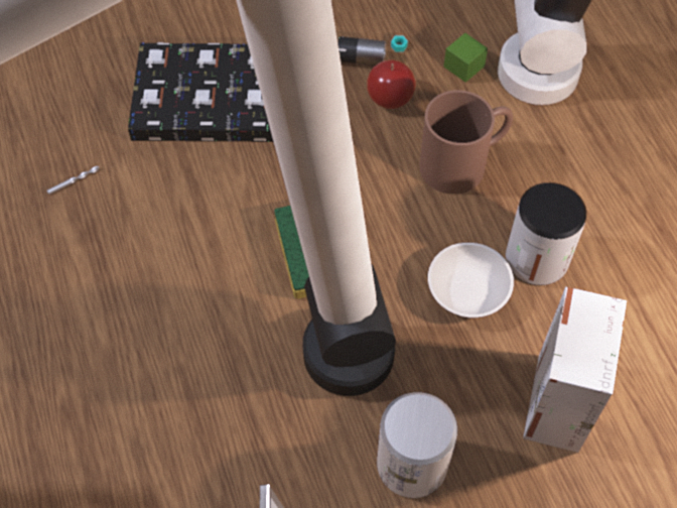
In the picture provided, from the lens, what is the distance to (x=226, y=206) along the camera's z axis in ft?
4.127

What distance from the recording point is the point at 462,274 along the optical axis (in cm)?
120.4

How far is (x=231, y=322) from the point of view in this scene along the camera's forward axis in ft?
3.865

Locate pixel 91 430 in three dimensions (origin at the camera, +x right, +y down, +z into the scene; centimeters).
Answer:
(-26.5, 18.9, 111.2)

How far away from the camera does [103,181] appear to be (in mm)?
1276

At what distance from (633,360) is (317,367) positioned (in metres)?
0.352

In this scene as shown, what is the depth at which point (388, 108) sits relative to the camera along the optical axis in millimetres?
1315

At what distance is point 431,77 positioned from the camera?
136.0 cm

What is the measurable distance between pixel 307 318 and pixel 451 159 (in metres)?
0.248

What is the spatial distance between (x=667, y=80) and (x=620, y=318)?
485 mm

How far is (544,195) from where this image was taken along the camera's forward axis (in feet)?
3.718

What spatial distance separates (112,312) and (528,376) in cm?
47.4

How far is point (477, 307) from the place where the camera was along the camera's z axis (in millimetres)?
1182

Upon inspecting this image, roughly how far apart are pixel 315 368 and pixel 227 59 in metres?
0.456

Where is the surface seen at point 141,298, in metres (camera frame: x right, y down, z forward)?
(-0.226, 0.051, 1.194)

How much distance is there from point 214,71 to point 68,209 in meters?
0.258

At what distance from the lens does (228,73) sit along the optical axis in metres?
1.333

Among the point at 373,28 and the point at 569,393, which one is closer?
the point at 569,393

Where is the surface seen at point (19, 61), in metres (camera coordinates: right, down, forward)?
(-0.421, -0.254, 1.374)
